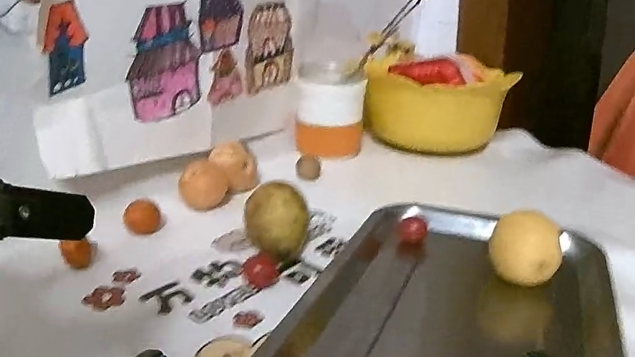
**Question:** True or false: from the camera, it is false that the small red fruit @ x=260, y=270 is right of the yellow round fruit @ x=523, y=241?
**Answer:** true

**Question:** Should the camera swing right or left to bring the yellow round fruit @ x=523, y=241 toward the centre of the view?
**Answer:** right

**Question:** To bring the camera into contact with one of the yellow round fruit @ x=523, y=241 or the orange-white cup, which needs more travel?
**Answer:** the orange-white cup

